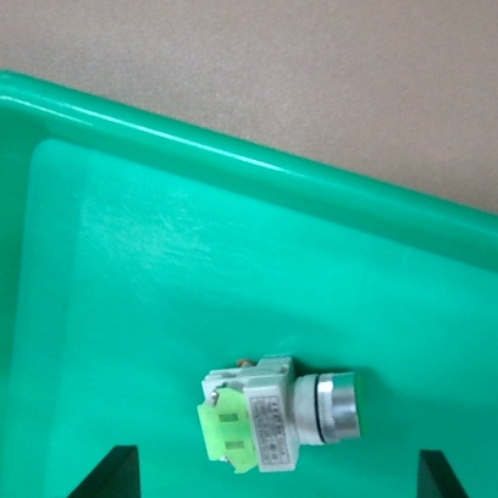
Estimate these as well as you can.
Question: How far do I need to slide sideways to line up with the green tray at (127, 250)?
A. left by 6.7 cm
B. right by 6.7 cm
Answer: A. left by 6.7 cm

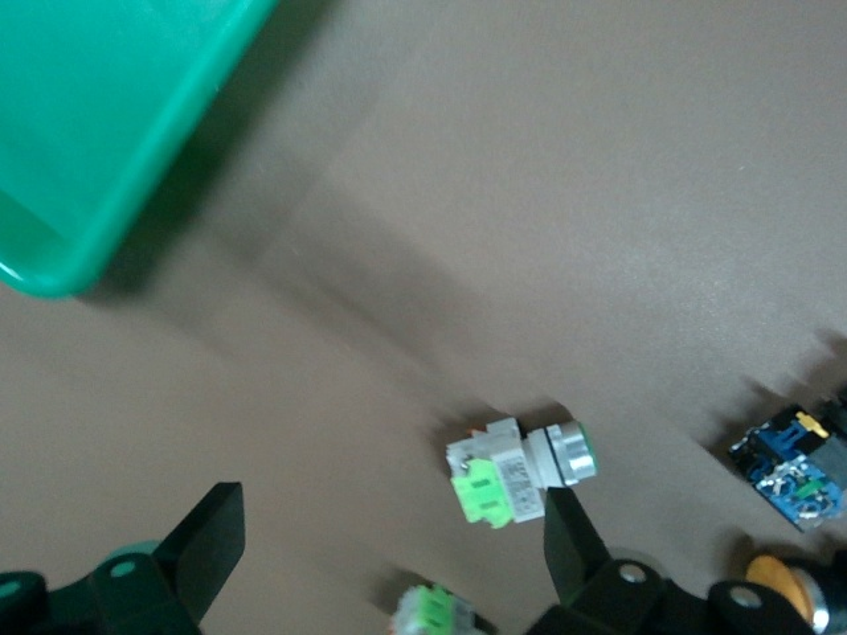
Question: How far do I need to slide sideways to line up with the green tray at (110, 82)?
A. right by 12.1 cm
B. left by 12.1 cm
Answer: B. left by 12.1 cm

